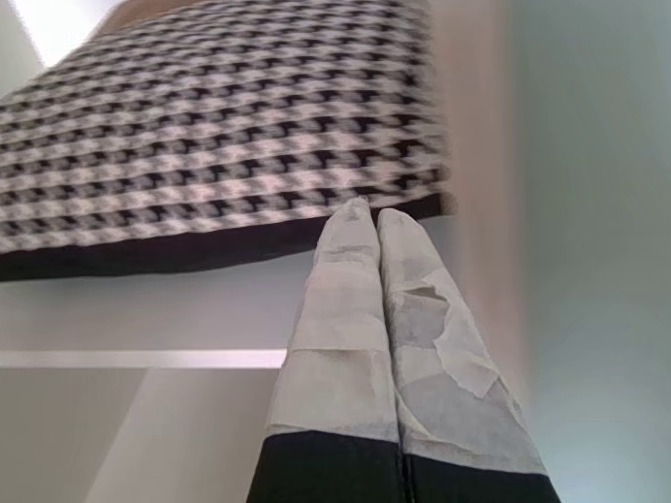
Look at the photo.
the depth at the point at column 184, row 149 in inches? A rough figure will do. 14 in
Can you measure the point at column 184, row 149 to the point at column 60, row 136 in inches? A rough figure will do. 4 in
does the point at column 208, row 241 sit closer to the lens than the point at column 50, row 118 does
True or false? true
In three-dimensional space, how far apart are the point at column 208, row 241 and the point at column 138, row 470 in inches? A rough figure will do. 25 in
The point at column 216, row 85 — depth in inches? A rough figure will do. 15 in
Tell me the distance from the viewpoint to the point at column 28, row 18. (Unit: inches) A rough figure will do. 30 in
